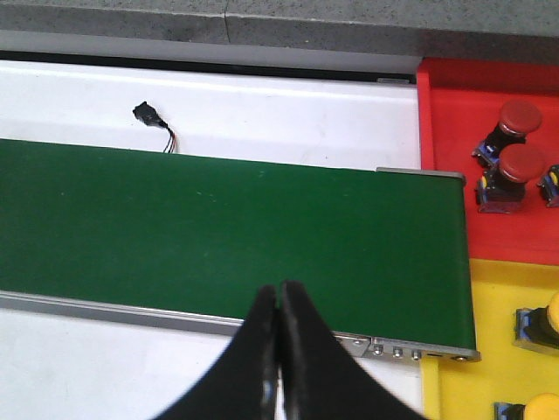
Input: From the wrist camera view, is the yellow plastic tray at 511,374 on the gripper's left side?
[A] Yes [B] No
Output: [B]
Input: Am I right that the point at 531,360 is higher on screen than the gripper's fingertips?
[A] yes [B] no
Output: [B]
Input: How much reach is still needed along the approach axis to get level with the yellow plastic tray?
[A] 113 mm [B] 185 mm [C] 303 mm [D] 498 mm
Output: [B]
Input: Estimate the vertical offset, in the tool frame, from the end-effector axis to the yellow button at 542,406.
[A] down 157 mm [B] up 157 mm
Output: [A]
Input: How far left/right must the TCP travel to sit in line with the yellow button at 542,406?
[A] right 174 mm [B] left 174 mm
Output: [A]
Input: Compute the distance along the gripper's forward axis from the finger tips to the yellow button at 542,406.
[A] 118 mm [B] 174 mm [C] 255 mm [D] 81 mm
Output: [A]
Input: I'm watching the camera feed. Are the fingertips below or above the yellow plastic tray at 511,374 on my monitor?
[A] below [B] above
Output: [B]
